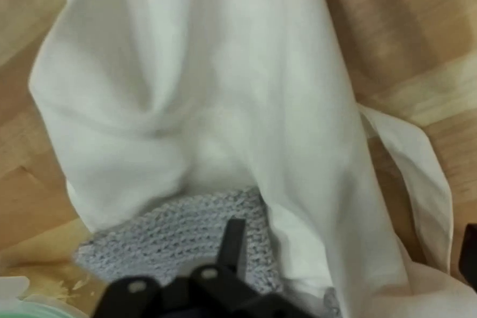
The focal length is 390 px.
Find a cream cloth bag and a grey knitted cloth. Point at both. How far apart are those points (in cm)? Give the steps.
Cream cloth bag: at (219, 108), depth ≈ 21.6 cm
Grey knitted cloth: at (176, 231), depth ≈ 23.3 cm
Offset across the image ≈ 7.5 cm
Depth offset = 23.3 - 21.6 = 1.7 cm
Total distance = √(offset across the image² + depth offset²) = √(7.5² + 1.7²) = 7.7 cm
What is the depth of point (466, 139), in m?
0.200
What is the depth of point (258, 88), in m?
0.199
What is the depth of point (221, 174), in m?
0.236
